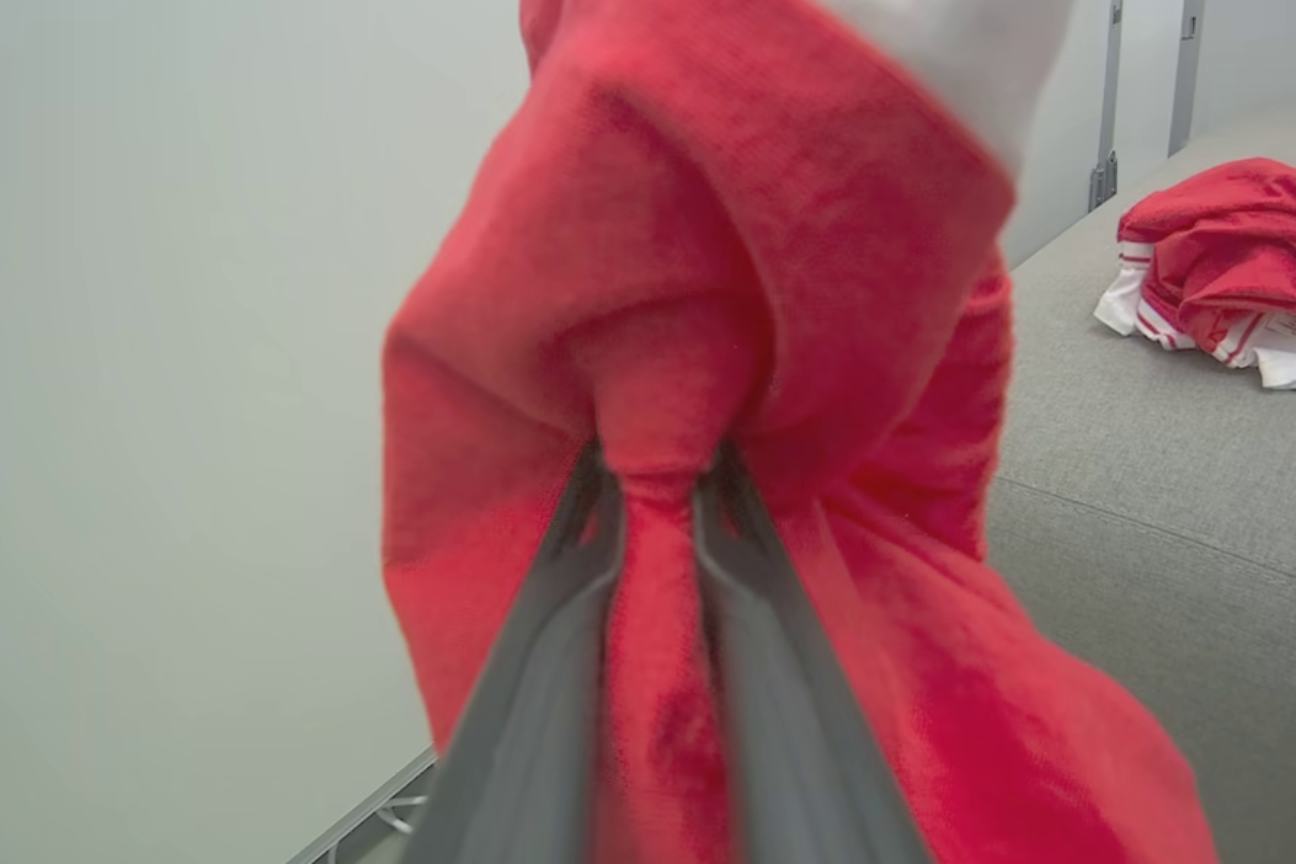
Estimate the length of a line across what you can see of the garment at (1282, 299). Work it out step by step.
Actual size ≈ 13.8 cm
Edges: (1282, 165), (1282, 387)
Apparent size = 387 - 165 = 222 px
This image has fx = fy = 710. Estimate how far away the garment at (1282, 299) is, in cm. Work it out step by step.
Depth = focal length * actual size / apparent size = 710 * 13.8 / 222 = 44.1 cm
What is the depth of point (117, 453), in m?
0.460
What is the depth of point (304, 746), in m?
0.599
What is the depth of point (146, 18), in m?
0.414
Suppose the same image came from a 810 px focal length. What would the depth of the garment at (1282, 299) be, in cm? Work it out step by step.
Depth = focal length * actual size / apparent size = 810 * 13.8 / 222 = 50.4 cm
